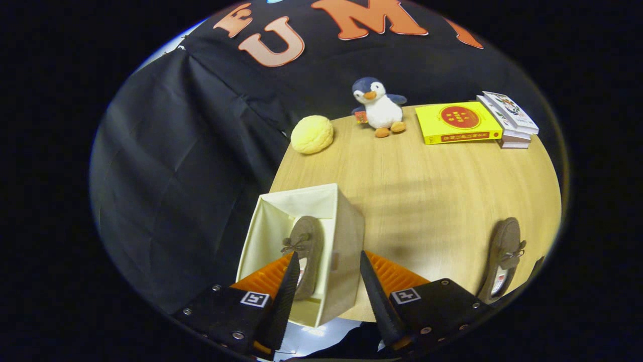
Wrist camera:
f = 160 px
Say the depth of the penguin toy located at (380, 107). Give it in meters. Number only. 0.437
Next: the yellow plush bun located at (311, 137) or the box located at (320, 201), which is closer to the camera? box
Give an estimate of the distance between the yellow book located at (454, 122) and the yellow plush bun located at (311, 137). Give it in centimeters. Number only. 47.1
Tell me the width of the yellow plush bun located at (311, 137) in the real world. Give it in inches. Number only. 5.8
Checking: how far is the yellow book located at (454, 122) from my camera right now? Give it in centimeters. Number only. 33.9
